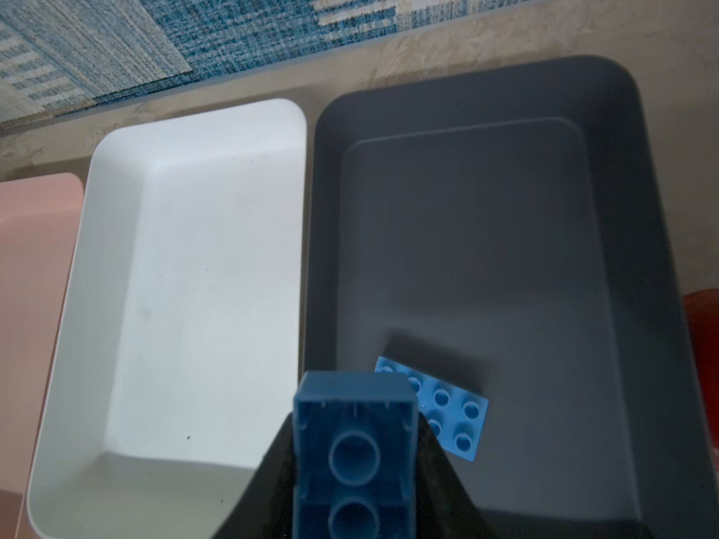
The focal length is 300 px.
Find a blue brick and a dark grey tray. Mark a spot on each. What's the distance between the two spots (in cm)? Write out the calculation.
Blue brick: pixel (355, 470), depth ~ 7.6 cm
Dark grey tray: pixel (488, 232), depth ~ 20.3 cm
Offset across the image ~ 11.3 cm
Depth offset = 20.3 - 7.6 = 12.7 cm
Total distance = sqrt(offset across the image**2 + depth offset**2) = sqrt(11.3**2 + 12.7**2) = 17.0 cm
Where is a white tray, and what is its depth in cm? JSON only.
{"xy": [207, 280], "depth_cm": 24.4}
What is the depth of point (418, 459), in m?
0.079
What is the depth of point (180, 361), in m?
0.234
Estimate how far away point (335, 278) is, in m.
0.214
